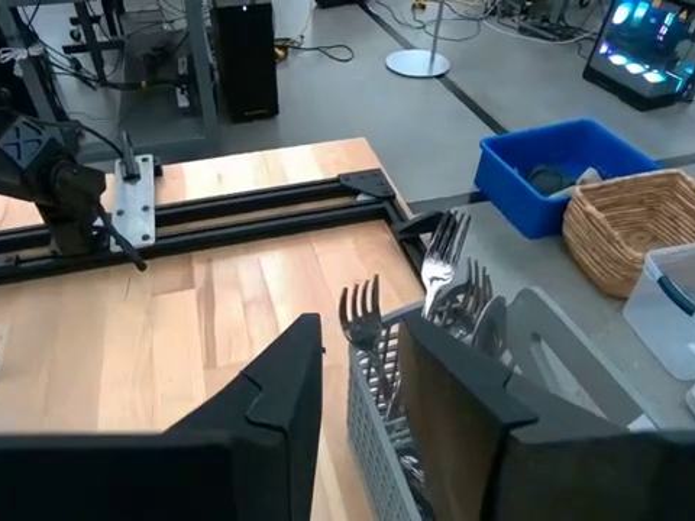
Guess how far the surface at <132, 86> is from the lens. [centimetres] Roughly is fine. About 205 centimetres
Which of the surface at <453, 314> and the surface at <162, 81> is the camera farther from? The surface at <162, 81>
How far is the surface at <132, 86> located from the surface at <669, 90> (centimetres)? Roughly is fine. About 269 centimetres
